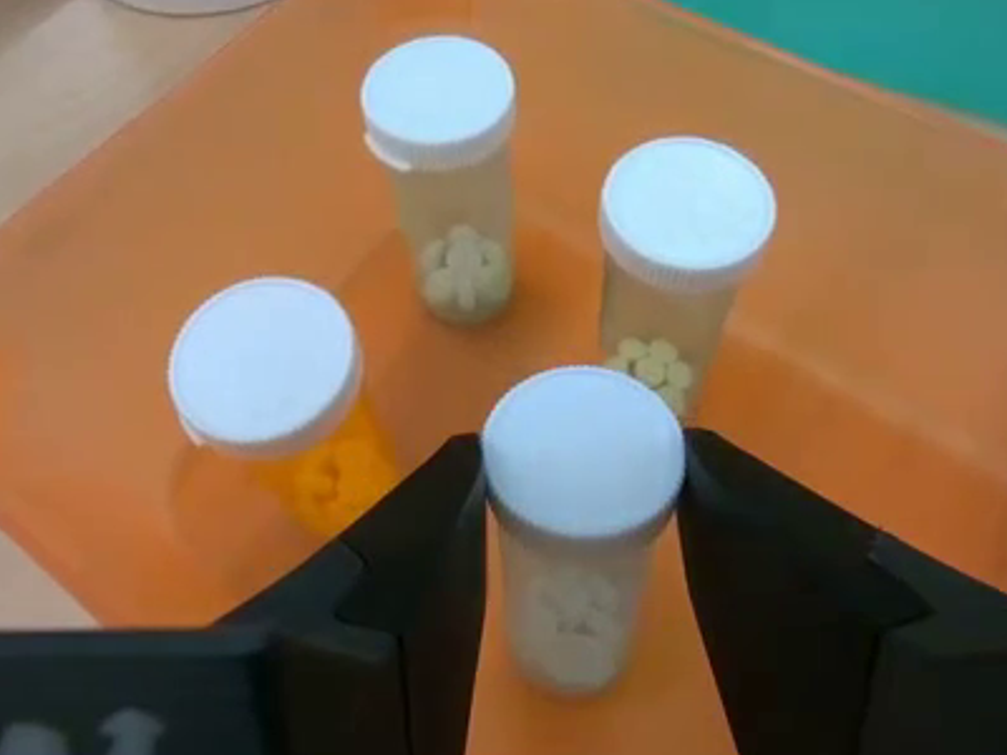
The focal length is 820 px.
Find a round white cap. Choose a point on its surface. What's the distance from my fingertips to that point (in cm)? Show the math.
Where the fingertips would meet: pixel (579, 471), depth ~ 11.0 cm
Round white cap: pixel (582, 446), depth ~ 10.4 cm
Ahead = object depth - fingertip depth = 10.4 - 11.0 = -0.6 cm
Right of the fingertips ~ 0.0 cm
Down from the fingertips ~ -0.4 cm
Distance = sqrt(ahead**2 + right**2 + down**2) = sqrt((-0.6)**2 + 0.0**2 + (-0.4)**2) = 0.7 cm
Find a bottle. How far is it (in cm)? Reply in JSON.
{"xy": [436, 89], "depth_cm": 14.0}
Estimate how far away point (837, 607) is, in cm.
6.3
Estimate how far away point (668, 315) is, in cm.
13.2
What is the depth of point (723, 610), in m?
0.087
